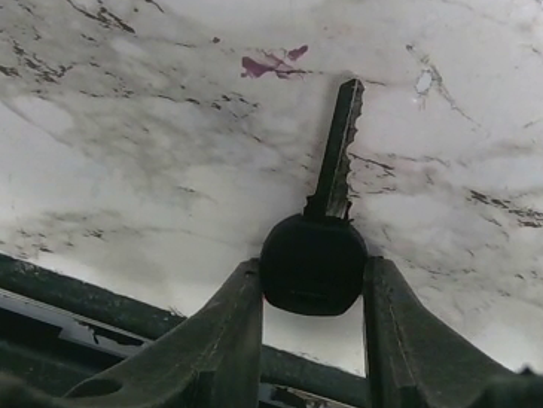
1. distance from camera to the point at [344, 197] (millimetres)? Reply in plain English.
Measured from the camera, the point at [344, 197] is 139 mm away.
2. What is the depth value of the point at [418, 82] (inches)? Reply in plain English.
The range from the camera to the point at [418, 82] is 4.8 in.
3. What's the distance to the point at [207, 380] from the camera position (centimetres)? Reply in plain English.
From the lens, the point at [207, 380] is about 7.9 cm away.
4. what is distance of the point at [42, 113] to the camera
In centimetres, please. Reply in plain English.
Relative to the camera, the point at [42, 113] sits at a depth of 13.8 cm.
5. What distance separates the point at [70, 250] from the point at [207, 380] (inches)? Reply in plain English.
A string stretched from the point at [70, 250] to the point at [207, 380] would measure 3.6 in.
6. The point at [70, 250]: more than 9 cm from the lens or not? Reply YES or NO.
YES.
